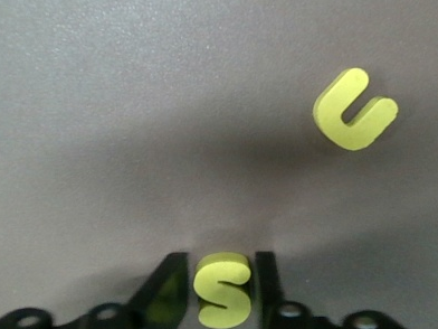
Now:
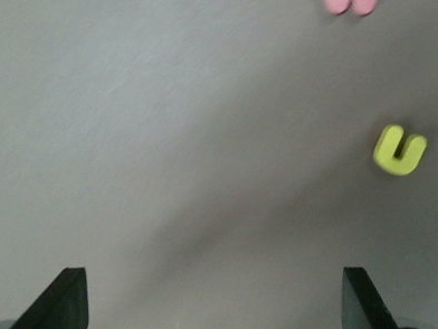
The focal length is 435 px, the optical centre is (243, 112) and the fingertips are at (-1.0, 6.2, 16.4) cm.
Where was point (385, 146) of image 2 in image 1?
[337, 91]
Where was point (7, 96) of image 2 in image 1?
out of view
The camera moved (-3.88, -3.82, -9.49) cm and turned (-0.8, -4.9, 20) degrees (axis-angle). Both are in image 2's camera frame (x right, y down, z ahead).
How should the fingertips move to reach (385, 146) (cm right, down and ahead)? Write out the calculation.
In image 1: (337, 91)
Lens distortion: small
Without the rotation = (337, 91) rotated by (0.8, 4.9, -20) degrees = (362, 46)
Shift in y = 46 - 146 = -100 px
Pixels from centre = 46 - 112 = -66 px
Depth = (focal length × move down - pixels from centre × move ahead) / shift = (435 × (-3.82) - (-66) × (-9.49)) / (-100) = (-1661.7 - 626.34) / (-100) = -2288.04 / (-100) = 22.9 cm
Right of the camera = (x - centre x) × depth / focal length = (385 - 243) × 22.9 / 435 = 7.5 cm
Down from the camera = (y - centre y) × depth / focal length = (146 - 112) × 22.9 / 435 = 1.8 cm
From the fingertips = (right, down, depth) - fingertips = (7.5, 1.8, 22.9) - (-1.0, 6.2, 16.4) = (8.5, -4.4, 6.5) cm
Between the fingers? no
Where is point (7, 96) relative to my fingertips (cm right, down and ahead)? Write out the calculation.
In image 1: out of view, so can't triangulate
Estimated depth ≈ 23.7 cm
Right of the camera = (x - centre x) × depth / focal length = (7 - 243) × 23.7 / 435 = -12.9 cm
Down from the camera = (y - centre y) × depth / focal length = (96 - 112) × 23.7 / 435 = -0.9 cm
From the fingertips = (right, down, depth) - fingertips = (-12.9, -0.9, 23.7) - (-1.0, 6.2, 16.4) = (-11.9, -7.1, 7.3) cm
Between the fingers? no
